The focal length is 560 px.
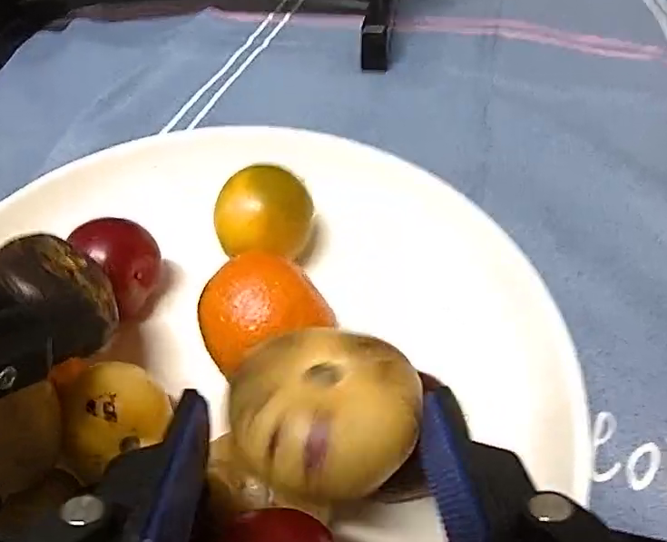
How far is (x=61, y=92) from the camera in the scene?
34.0 centimetres

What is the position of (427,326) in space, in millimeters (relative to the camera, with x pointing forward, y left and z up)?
(192, -33, -19)

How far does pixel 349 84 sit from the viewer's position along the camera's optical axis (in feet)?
1.10

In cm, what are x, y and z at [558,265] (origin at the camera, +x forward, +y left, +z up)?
(21.6, -9.2, 0.2)

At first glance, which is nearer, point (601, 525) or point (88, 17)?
point (601, 525)

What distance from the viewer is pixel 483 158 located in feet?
0.87

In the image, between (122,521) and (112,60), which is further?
(112,60)

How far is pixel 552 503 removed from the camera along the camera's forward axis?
0.255ft

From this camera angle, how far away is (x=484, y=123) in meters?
0.28

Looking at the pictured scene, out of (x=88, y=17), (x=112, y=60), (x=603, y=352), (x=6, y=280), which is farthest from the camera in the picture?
(x=88, y=17)

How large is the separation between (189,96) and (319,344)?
256 mm

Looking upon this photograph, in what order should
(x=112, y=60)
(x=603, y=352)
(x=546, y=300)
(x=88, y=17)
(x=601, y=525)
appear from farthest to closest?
(x=88, y=17) → (x=112, y=60) → (x=603, y=352) → (x=546, y=300) → (x=601, y=525)

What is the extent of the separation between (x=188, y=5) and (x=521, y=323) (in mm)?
398

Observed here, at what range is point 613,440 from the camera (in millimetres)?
164

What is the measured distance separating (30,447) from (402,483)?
0.10 metres

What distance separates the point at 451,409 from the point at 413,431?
14mm

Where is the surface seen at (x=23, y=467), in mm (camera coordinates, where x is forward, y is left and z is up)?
(127, 83, -53)

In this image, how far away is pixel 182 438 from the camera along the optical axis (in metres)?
0.10

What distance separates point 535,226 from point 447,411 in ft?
0.48

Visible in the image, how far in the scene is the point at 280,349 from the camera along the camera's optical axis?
0.413 feet

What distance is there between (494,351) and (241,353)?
3.14 inches

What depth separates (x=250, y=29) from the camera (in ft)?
1.29

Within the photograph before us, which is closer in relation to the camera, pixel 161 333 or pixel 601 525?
pixel 601 525
